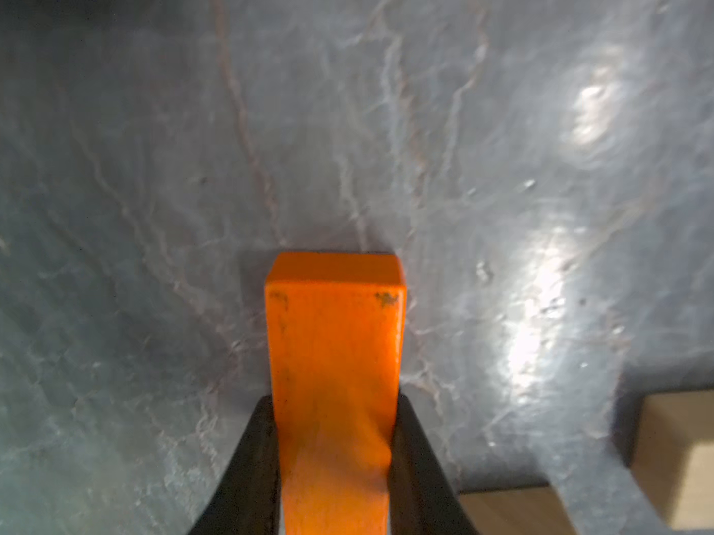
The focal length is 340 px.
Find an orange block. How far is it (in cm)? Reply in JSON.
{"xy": [333, 296], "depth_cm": 7.1}
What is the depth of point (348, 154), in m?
0.07
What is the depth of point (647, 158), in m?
0.07
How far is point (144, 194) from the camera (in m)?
0.08
